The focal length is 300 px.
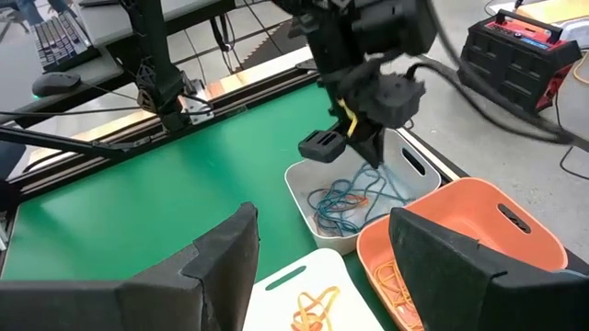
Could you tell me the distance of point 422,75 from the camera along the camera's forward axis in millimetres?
2087

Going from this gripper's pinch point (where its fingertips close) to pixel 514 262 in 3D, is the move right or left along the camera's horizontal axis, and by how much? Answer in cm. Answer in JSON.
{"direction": "right", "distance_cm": 3.8}

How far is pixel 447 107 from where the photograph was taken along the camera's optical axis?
6.020 feet

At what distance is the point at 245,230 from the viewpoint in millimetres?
83

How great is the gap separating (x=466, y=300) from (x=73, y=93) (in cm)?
96.7

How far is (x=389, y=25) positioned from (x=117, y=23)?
826 mm

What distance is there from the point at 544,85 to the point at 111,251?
1.927 meters

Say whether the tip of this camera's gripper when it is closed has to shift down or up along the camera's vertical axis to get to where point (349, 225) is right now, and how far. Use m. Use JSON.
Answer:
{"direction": "down", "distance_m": 0.073}

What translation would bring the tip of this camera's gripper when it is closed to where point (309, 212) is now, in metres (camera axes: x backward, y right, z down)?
(-0.386, 0.008, 0.058)

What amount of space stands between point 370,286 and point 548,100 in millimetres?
1824

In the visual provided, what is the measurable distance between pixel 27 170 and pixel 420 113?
6.011 ft

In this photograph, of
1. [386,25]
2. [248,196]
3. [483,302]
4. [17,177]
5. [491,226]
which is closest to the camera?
[483,302]

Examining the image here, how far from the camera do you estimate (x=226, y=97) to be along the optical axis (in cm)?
72.6

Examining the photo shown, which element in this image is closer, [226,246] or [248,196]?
[226,246]

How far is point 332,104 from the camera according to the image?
372 mm

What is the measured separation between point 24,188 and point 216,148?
41.7cm

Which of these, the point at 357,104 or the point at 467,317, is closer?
the point at 467,317

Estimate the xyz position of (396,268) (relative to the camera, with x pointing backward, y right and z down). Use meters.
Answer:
(-0.407, 0.134, 0.140)

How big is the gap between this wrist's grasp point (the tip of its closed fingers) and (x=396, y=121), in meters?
0.241

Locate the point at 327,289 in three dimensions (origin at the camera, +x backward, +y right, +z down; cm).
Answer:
(-39.3, 3.8, 16.2)

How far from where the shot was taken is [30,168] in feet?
2.192

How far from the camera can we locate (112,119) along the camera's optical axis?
81.0 centimetres

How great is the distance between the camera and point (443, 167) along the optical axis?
0.505 m

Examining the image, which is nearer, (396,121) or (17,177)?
(396,121)

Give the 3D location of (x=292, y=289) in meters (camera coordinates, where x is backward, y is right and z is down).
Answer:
(-0.386, -0.008, 0.159)

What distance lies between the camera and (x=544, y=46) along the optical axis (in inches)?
56.84

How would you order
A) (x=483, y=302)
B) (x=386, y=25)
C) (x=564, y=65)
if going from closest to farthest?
1. (x=483, y=302)
2. (x=386, y=25)
3. (x=564, y=65)
